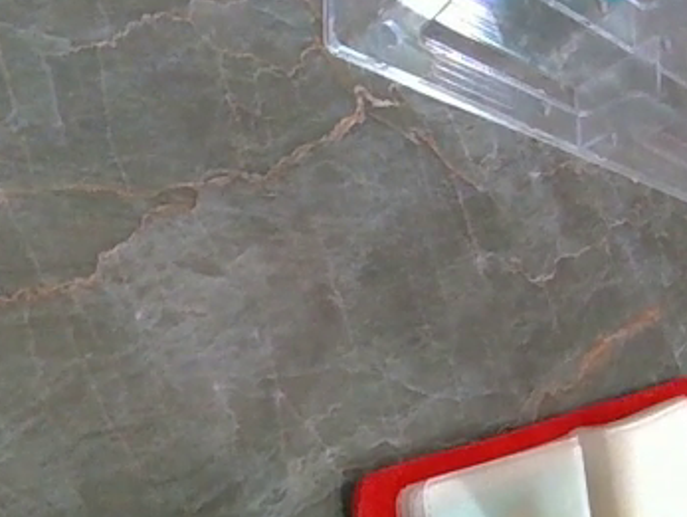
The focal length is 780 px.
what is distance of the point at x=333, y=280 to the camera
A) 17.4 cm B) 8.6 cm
A) 17.4 cm
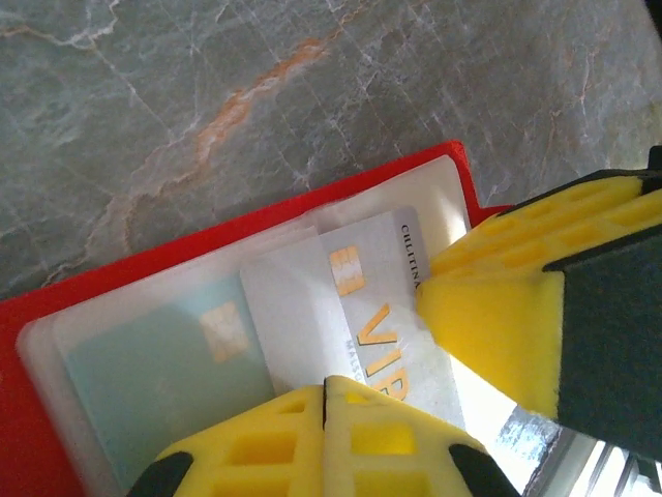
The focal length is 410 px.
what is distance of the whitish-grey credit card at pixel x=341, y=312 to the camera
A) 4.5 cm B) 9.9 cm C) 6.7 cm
B) 9.9 cm
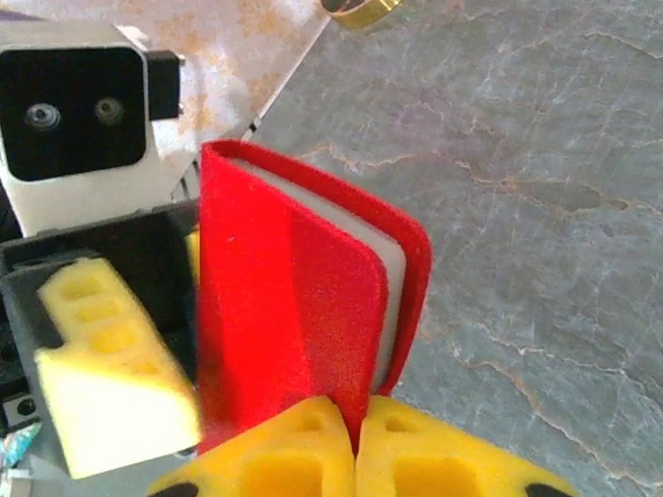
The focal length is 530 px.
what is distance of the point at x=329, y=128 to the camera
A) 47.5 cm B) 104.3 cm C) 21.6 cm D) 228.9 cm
A) 47.5 cm
